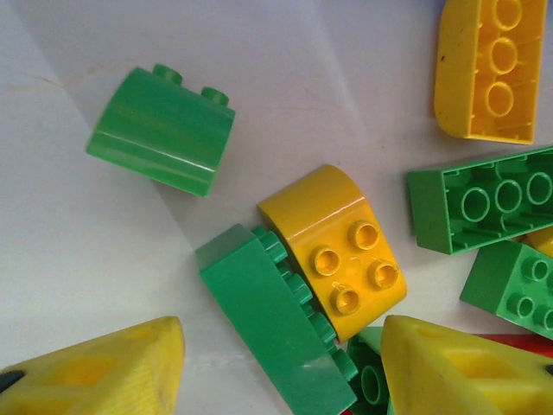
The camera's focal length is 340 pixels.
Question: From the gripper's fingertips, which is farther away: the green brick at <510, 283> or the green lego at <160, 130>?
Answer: green brick

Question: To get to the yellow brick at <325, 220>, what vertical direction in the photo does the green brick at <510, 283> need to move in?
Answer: up

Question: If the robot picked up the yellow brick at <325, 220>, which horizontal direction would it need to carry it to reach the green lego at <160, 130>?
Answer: left

